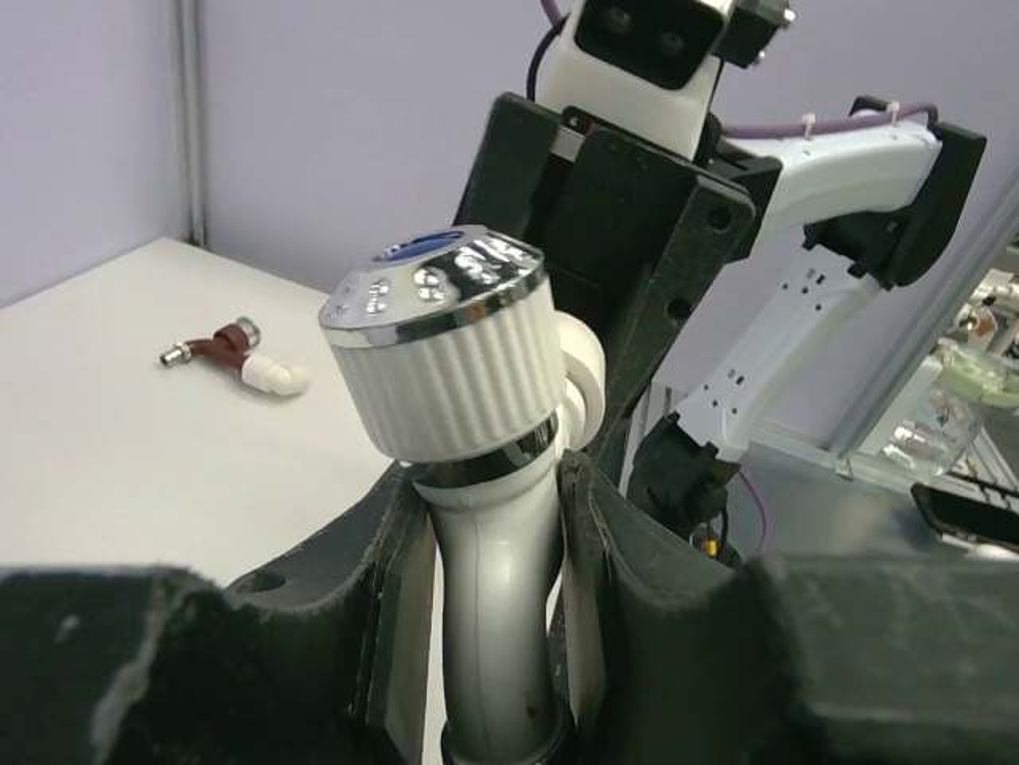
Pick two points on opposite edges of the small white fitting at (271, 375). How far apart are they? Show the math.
Real size ≈ 7.2 cm
Opposite edges: (242, 367), (307, 386)
Size in pixels = √((307 − 242)² + (386 − 367)²) = 68 px
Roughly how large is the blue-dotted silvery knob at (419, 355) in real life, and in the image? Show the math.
Real size ≈ 3.5 cm
Opposite edges: (345, 380), (552, 311)
Size in pixels = √((552 − 345)² + (380 − 311)²) = 218 px
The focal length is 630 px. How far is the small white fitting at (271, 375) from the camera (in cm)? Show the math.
Depth = focal length × real size ÷ size in pixels = 630 × 7.2 ÷ 68 = 66.7 cm
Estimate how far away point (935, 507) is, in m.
0.80
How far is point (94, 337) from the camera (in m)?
0.70
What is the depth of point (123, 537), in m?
0.51
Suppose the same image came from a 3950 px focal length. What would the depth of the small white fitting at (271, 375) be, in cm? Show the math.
Depth = focal length × real size ÷ size in pixels = 3950 × 7.2 ÷ 68 = 418.2 cm
